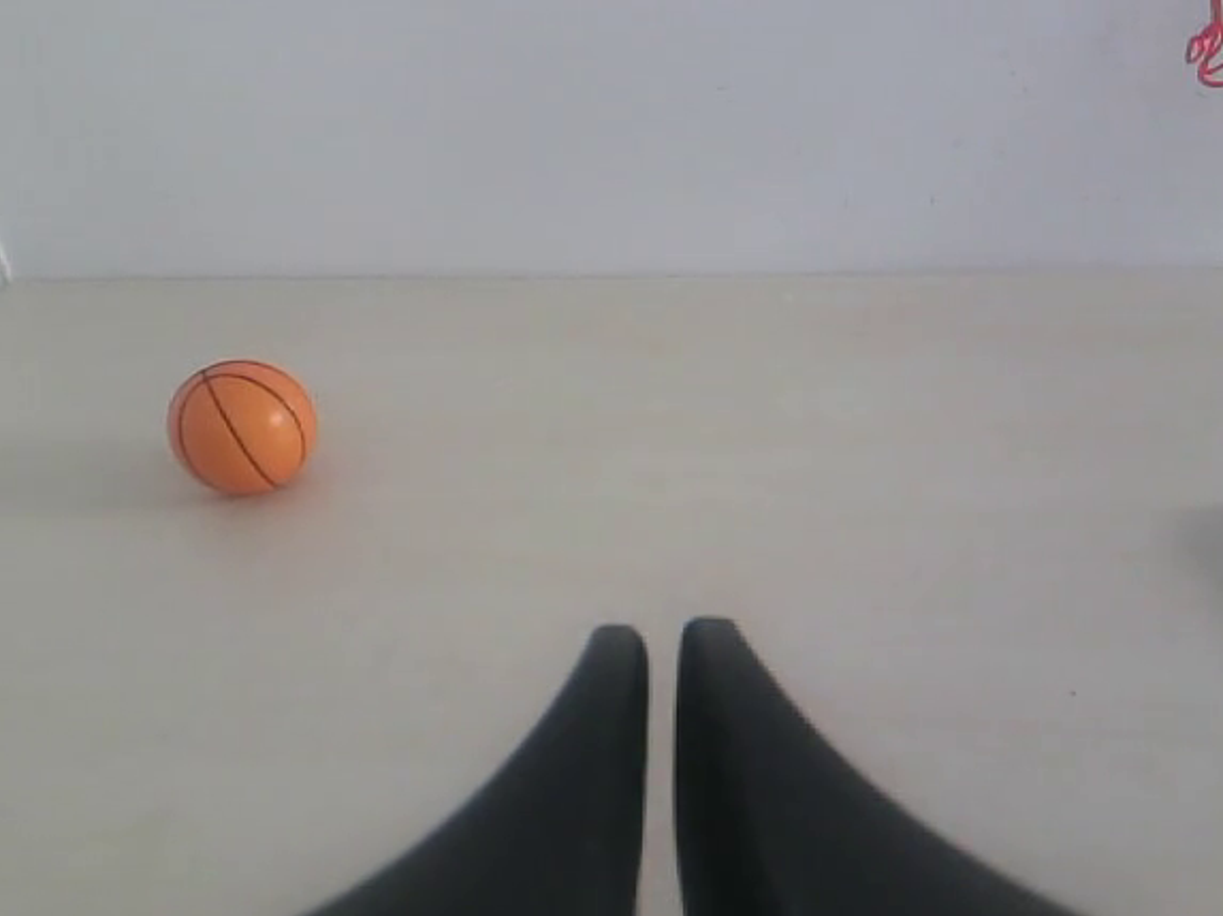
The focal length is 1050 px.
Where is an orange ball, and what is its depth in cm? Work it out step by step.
Position in the image: (242, 428)
Opposite edges: (242, 359), (242, 496)
Size in pixels = 496 − 359 = 137 px
True size ≈ 6.1 cm
Depth = focal length × true size ÷ size in pixels = 1050 × 6.1 ÷ 137 = 46.8 cm
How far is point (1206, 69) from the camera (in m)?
0.610
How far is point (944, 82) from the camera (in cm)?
62.0
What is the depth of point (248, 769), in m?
0.359
